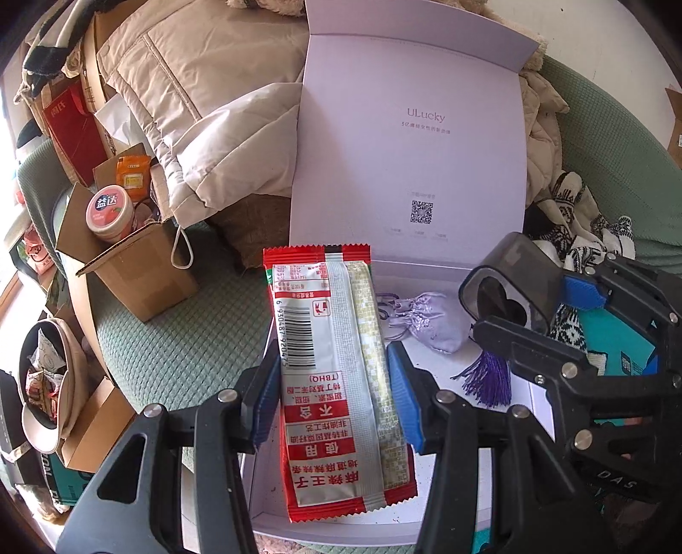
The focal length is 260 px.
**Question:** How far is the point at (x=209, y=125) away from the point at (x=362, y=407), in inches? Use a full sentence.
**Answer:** The direct distance between the point at (x=209, y=125) and the point at (x=362, y=407) works out to 8 in.

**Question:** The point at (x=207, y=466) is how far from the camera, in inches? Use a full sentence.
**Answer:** The point at (x=207, y=466) sits 2 in from the camera.

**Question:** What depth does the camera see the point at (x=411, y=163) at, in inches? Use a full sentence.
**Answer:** The point at (x=411, y=163) appears at a camera distance of 7 in.

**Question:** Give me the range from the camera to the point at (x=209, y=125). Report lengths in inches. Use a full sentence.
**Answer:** The estimated depth of the point at (x=209, y=125) from the camera is 6 in.

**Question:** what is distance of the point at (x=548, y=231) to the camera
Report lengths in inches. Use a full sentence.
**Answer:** The point at (x=548, y=231) has a depth from the camera of 13 in.

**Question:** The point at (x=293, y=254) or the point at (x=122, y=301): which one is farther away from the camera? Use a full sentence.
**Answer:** Of the point at (x=293, y=254) and the point at (x=122, y=301), the one with the larger depth is the point at (x=122, y=301).

